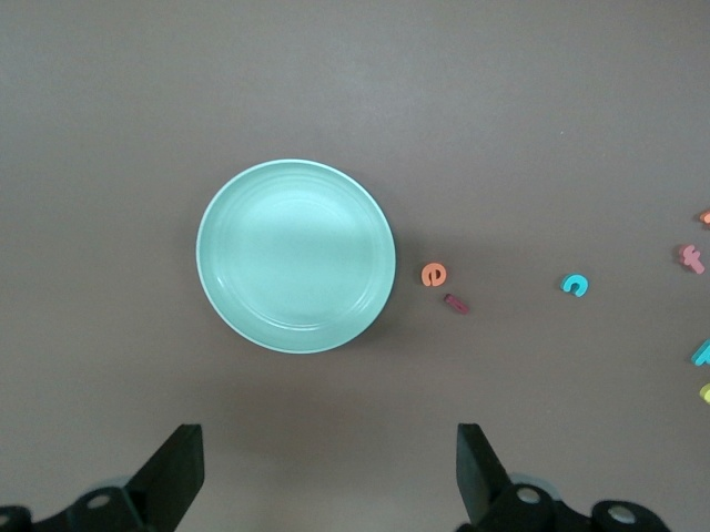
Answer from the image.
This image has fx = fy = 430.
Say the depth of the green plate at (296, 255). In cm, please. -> 44.6 centimeters
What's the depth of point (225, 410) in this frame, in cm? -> 49.7 centimeters
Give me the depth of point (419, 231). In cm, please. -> 43.9 centimeters
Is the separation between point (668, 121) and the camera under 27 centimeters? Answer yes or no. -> no
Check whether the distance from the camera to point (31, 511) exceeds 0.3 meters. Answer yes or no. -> yes
